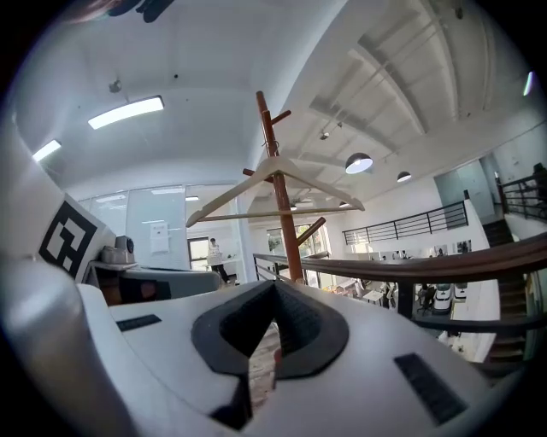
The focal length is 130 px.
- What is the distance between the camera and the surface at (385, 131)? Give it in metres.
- About 3.10 m.
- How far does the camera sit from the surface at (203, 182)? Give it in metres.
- About 2.52 m.
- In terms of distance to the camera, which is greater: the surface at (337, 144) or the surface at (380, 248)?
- The surface at (380, 248).
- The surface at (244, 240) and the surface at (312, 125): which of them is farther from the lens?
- The surface at (312, 125).
